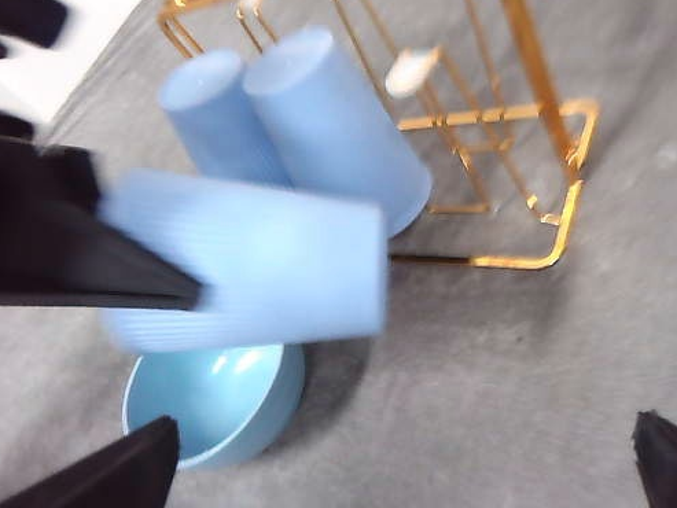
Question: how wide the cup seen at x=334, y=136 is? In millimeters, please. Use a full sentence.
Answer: The cup seen at x=334, y=136 measures 67 millimeters across.

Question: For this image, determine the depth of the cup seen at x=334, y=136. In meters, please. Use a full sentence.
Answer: The cup seen at x=334, y=136 lies at roughly 0.336 meters from the camera.

